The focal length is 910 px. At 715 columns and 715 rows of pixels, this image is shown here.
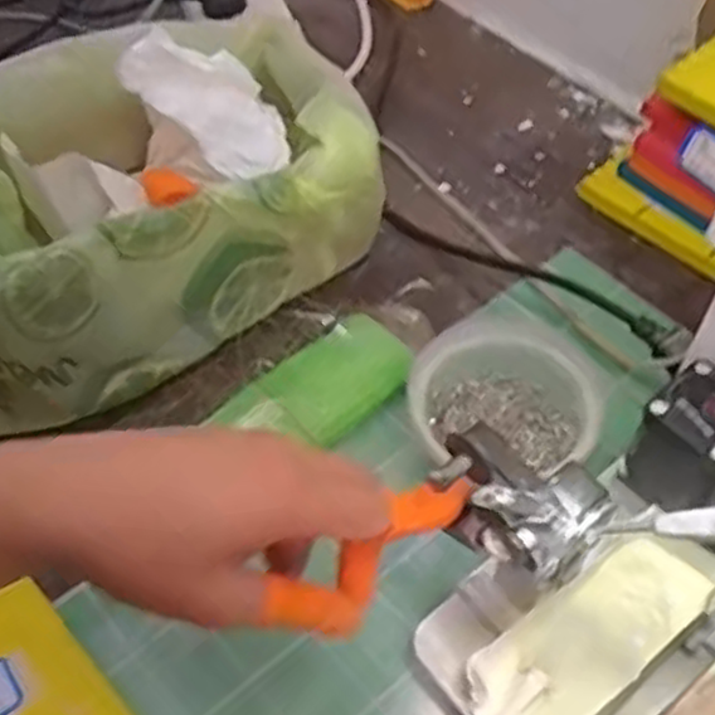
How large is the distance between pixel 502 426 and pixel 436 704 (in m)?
0.15

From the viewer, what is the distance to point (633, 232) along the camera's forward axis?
1.998 feet

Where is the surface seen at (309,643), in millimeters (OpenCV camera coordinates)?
(-24, 141, 438)

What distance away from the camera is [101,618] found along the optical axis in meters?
0.45

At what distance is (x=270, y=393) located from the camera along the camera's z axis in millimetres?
522

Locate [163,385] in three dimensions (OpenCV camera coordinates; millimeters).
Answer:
(-114, 17, 526)

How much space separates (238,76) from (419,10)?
10.37 inches

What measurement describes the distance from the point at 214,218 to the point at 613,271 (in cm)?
26.5

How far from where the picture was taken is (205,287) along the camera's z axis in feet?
1.71

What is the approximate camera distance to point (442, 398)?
50.0 cm

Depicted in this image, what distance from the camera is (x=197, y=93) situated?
53.6cm

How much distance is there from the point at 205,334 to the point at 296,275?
0.07m

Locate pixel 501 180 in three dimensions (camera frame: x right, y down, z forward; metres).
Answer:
(0.101, -0.123, 0.650)

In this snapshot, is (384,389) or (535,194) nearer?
(384,389)

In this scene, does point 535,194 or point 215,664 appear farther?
point 535,194

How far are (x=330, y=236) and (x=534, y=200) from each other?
17.3 cm

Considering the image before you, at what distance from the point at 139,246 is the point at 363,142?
0.14 meters

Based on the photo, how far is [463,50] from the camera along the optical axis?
0.73 m

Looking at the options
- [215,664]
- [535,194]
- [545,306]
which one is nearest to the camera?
[215,664]

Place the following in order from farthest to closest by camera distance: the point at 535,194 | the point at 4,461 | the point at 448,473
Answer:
the point at 535,194
the point at 448,473
the point at 4,461

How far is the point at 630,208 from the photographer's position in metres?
0.61

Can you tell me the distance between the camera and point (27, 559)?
1.040 ft

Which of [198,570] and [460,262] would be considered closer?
[198,570]
